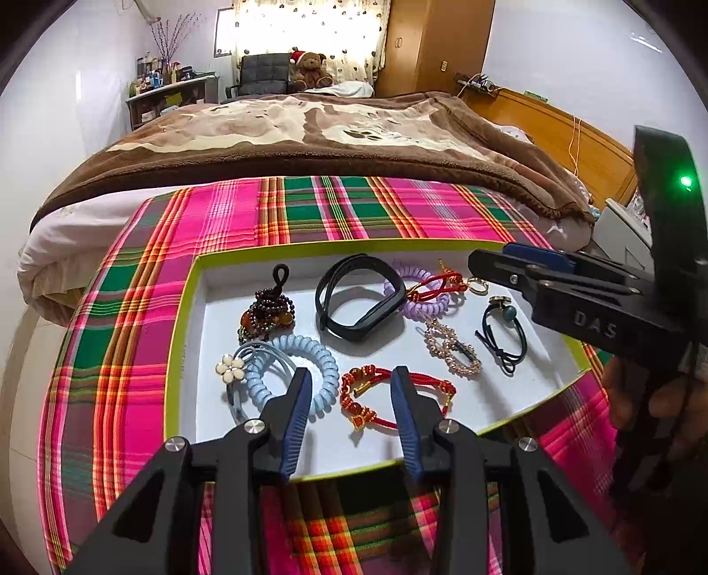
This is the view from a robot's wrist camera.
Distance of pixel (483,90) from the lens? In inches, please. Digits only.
48.2
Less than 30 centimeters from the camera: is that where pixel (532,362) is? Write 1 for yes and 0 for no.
1
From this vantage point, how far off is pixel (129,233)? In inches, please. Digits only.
9.1
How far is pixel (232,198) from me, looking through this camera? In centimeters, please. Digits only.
28.9
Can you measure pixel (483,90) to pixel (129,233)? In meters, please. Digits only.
2.030
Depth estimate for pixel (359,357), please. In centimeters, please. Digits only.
17.3
